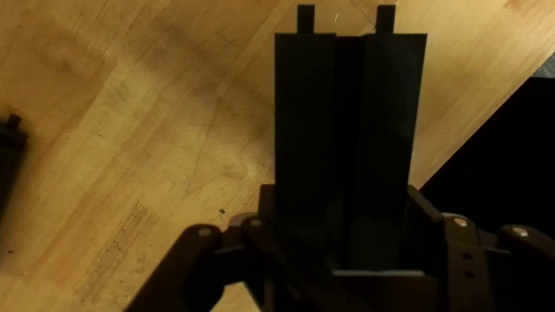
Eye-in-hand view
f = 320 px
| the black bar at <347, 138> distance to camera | 0.15 meters |
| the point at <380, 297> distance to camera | 0.09 meters |
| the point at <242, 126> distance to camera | 0.29 meters |
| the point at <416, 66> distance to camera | 0.13 meters |
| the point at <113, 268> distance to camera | 0.33 meters |
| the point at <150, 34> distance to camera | 0.26 meters |
